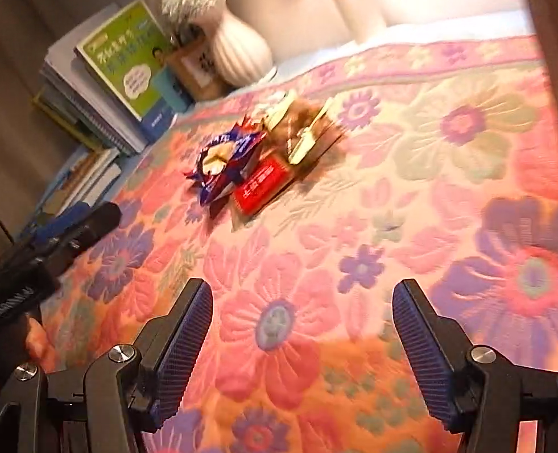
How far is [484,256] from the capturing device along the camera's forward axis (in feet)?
0.569

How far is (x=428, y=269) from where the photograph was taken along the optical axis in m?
0.193

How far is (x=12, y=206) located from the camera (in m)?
0.672

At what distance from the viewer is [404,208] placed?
0.231 meters

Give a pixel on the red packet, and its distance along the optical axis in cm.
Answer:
(264, 185), 31.2 cm

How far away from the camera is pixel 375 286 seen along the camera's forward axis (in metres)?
0.207

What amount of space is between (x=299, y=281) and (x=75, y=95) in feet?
2.064

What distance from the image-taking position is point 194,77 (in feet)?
1.974

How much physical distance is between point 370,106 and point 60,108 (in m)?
0.736

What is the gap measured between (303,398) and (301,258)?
104mm

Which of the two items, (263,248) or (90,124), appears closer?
(263,248)

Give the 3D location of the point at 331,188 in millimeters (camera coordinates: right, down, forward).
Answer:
(44, -31, 285)

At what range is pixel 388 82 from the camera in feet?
1.056

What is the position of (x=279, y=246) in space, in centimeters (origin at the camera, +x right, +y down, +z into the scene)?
(0.0, 1.6, 27.5)

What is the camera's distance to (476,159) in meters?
0.216

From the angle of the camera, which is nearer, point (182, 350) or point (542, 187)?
point (182, 350)

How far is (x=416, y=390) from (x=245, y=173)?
0.256 meters

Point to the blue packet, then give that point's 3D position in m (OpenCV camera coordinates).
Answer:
[224, 162], at (-0.054, -0.063, 0.338)

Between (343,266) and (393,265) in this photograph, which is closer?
(393,265)
